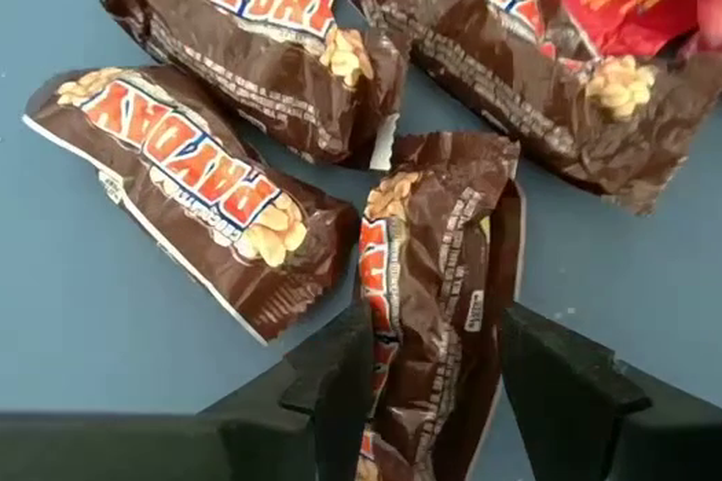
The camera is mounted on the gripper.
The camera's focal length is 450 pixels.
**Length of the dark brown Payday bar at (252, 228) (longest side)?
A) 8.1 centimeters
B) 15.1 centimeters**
A) 8.1 centimeters

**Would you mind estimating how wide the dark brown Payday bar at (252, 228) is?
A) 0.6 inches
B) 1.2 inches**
B) 1.2 inches

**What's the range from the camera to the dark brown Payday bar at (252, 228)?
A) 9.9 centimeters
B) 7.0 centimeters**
A) 9.9 centimeters

